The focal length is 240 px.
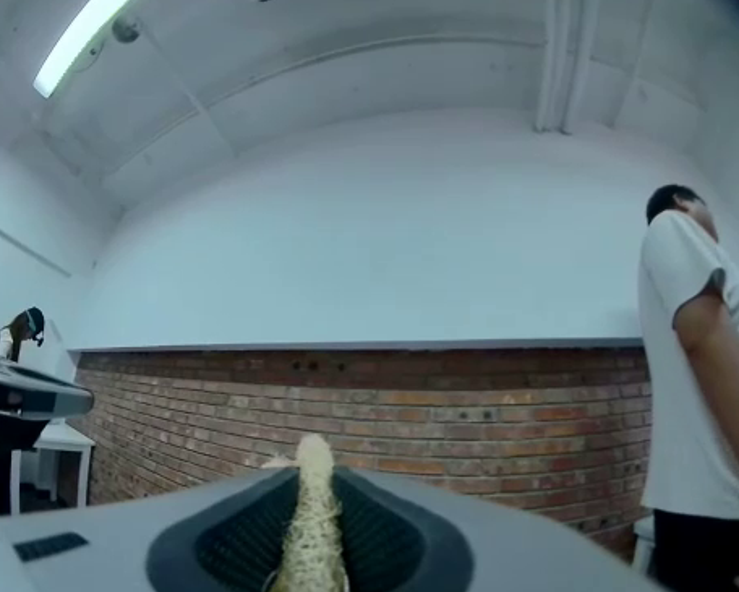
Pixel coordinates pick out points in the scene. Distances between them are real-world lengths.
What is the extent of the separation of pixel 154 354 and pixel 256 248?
90.2cm

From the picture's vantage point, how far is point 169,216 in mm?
1511

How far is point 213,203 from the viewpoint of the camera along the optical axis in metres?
1.424

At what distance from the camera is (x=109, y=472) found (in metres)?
0.680

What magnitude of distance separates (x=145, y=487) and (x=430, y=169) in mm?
2197

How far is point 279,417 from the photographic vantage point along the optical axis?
82.9cm

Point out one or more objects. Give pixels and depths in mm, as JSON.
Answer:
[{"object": "sponge", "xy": [307, 550], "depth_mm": 61}]

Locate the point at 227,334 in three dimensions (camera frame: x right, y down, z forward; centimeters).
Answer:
(-58.7, 14.8, 89.5)

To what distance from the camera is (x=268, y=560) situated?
51 mm

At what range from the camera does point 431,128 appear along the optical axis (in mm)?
1429

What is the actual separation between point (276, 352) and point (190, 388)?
1.674 feet

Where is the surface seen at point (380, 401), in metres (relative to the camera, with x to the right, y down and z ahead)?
(0.047, 0.375, 0.832)

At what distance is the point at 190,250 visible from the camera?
48.32 inches

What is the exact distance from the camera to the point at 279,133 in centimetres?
165.3

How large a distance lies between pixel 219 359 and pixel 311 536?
1173 mm

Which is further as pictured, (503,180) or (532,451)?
(503,180)

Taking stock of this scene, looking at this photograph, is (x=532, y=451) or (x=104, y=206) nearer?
(x=532, y=451)
